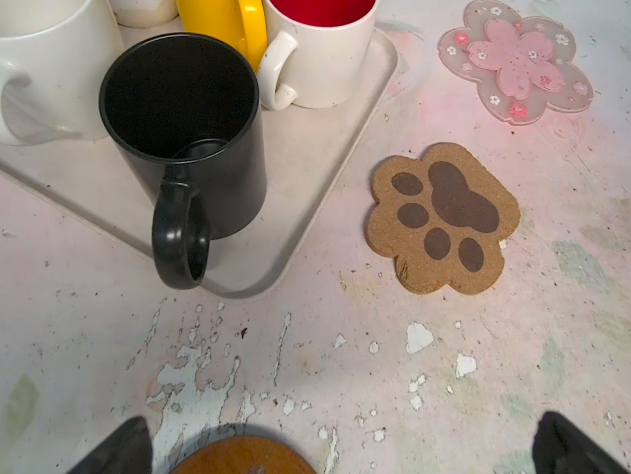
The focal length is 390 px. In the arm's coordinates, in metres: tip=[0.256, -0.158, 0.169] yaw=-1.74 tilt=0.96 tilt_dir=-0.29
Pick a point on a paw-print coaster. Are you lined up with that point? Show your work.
Paw-print coaster: at (446, 212)
Spot straight below the gripper: (297, 415)
Gap right in the image ≈ 0.109 m
Gap up in the image ≈ 0.131 m
Image right, in the arm's axes = (cos(yaw), sin(yaw)) = (cos(-1.74), sin(-1.74)) = (-0.168, -0.986)
Image up, in the arm's axes = (-sin(yaw), cos(yaw)) = (0.986, -0.168)
Move = gap right × image right + gap up × image up = 0.109 × (-0.168, -0.986) + 0.131 × (0.986, -0.168) = (0.111, -0.129) m
Goal = tip + move = (0.256, -0.158) + (0.111, -0.129) = (0.367, -0.287) m
Distance to move = √(0.111² + (-0.129)²) = 0.170 m
Lined up (within 0.02 m)? 0.170 ≥ 0.02, so no
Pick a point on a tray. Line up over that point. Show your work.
Tray: at (78, 174)
Spot straight below the gripper: (297, 415)
Gap right in the image ≈ -0.165 m
Gap up in the image ≈ 0.144 m
Image right, in the arm's axes = (cos(yaw), sin(yaw)) = (cos(-1.74), sin(-1.74)) = (-0.168, -0.986)
Image up, in the arm's axes = (-sin(yaw), cos(yaw)) = (0.986, -0.168)
Move = gap right × image right + gap up × image up = -0.165 × (-0.168, -0.986) + 0.144 × (0.986, -0.168) = (0.170, 0.138) m
Goal = tip + move = (0.256, -0.158) + (0.170, 0.138) = (0.426, -0.020) m
Distance to move = √(0.170² + 0.138²) = 0.219 m
Lined up to begin with (within 0.02 m)? 0.219 ≥ 0.02, so no
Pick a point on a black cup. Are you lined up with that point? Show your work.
Black cup: at (179, 91)
Spot straight below the gripper: (297, 415)
Gap right in the image ≈ -0.089 m
Gap up in the image ≈ 0.172 m
Image right, in the arm's axes = (cos(yaw), sin(yaw)) = (cos(-1.74), sin(-1.74)) = (-0.168, -0.986)
Image up, in the arm's axes = (-sin(yaw), cos(yaw)) = (0.986, -0.168)
Move = gap right × image right + gap up × image up = -0.089 × (-0.168, -0.986) + 0.172 × (0.986, -0.168) = (0.185, 0.059) m
Goal = tip + move = (0.256, -0.158) + (0.185, 0.059) = (0.441, -0.099) m
Distance to move = √(0.185² + 0.059²) = 0.194 m
Lined up (within 0.02 m)? 0.194 ≥ 0.02, so no
